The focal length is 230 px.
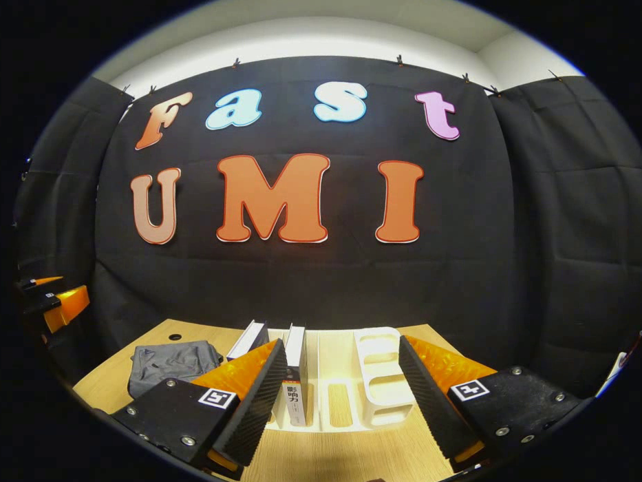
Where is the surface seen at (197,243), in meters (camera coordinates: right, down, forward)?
(-0.428, 0.006, 0.677)

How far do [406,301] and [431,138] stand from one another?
0.665 metres

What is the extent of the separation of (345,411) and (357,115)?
36.45 inches

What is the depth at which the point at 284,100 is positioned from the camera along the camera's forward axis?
588 mm

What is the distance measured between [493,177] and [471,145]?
167 millimetres

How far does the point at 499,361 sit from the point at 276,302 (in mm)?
1110

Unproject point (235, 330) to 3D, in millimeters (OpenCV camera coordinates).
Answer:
(-336, 387, 746)

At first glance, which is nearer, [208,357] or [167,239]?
[208,357]

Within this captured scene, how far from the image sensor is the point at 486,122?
59.6 cm

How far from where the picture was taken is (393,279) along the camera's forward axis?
2.315ft

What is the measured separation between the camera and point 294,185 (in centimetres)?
63.5

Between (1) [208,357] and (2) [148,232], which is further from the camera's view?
(2) [148,232]

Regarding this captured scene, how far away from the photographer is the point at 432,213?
65.9 centimetres

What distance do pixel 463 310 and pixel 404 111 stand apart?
877 mm

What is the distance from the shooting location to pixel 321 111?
0.599m

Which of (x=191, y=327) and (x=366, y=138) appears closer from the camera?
(x=366, y=138)

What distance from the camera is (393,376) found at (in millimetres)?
309

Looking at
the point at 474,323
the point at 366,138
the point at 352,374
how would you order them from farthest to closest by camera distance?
the point at 474,323, the point at 366,138, the point at 352,374

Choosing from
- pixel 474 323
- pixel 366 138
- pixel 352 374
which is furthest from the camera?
pixel 474 323

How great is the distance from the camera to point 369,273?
2.294 ft

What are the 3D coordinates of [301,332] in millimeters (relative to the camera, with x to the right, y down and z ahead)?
(-36, 185, 361)

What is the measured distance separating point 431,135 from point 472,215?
358 mm

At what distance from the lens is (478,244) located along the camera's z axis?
0.680 m
